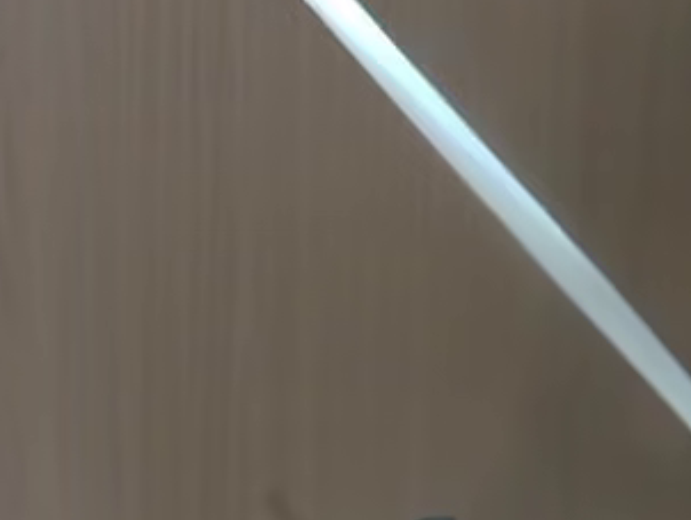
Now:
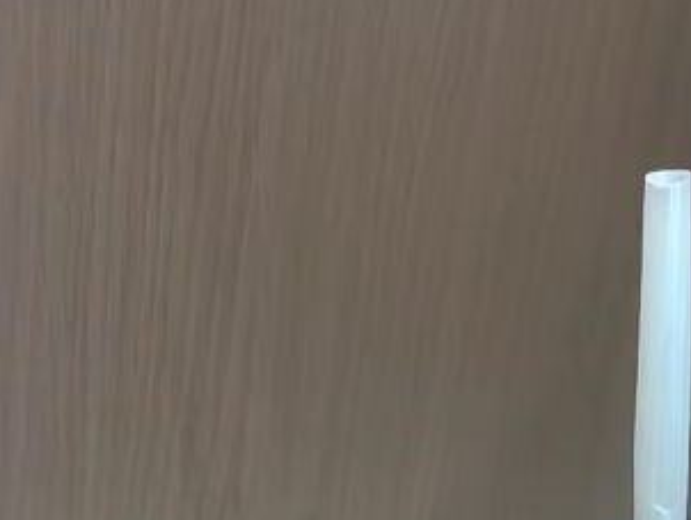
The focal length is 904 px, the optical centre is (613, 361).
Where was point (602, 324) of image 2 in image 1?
[560, 395]
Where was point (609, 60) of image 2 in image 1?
[532, 179]
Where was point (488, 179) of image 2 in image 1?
[436, 285]
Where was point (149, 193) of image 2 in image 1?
[164, 321]
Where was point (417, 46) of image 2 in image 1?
[362, 191]
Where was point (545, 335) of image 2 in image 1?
[506, 407]
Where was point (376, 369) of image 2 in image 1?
[357, 444]
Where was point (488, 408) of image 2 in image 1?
[461, 472]
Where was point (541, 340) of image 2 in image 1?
[502, 412]
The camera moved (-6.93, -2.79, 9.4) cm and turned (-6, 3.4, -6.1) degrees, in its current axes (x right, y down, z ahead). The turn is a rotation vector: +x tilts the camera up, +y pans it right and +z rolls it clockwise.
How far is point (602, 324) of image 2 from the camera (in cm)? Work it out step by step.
Same point in image 1: (560, 395)
Lens distortion: small
Corrected for the turn = (560, 395) rotated by (6, -3.4, 6.1) degrees = (508, 292)
Shift in x = 508 - 602 = -94 px
Pixels from centre = 508 - 613 = -105 px
Depth = (focal length × move right - pixels from centre × move ahead) / shift = (904 × (-6.93) - (-105) × 9.4) / (-94) = (-6264.72 - (-987)) / (-94) = -5277.72 / (-94) = 56.1 cm
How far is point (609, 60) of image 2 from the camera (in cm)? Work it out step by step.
Same point in image 1: (532, 179)
Lens distortion: small
Corrected for the turn = (532, 179) rotated by (6, -3.4, 6.1) degrees = (500, 66)
Shift in x = 500 - 609 = -109 px
Pixels from centre = 500 - 613 = -113 px
Depth = (focal length × move right - pixels from centre × move ahead) / shift = (904 × (-6.93) - (-113) × 9.4) / (-109) = (-6264.72 - (-1062.2)) / (-109) = -5202.52 / (-109) = 47.7 cm
